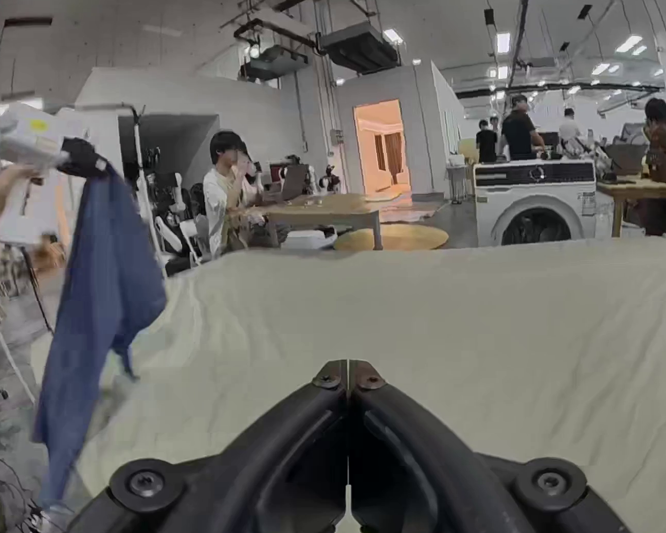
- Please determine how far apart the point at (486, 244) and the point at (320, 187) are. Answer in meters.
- About 2.88 m
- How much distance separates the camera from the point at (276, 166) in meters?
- About 5.22 m
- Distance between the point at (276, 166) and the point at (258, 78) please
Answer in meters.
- About 2.25 m
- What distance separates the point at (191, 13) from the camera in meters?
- About 4.27 m
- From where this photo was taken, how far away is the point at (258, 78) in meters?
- About 5.33 m
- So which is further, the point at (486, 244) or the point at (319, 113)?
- The point at (319, 113)
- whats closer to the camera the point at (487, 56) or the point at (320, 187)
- The point at (320, 187)
